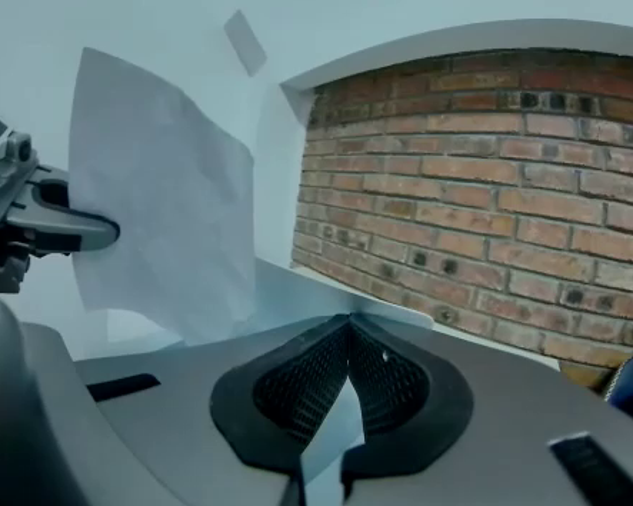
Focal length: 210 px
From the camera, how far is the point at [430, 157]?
45.1 cm.

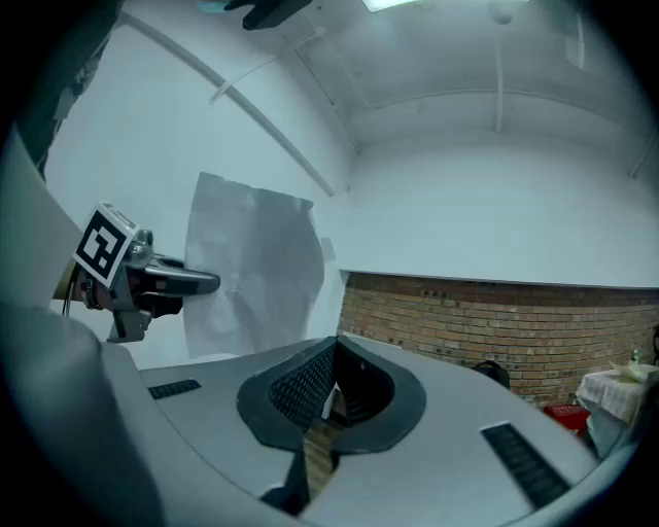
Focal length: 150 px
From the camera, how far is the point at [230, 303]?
20.8 cm.

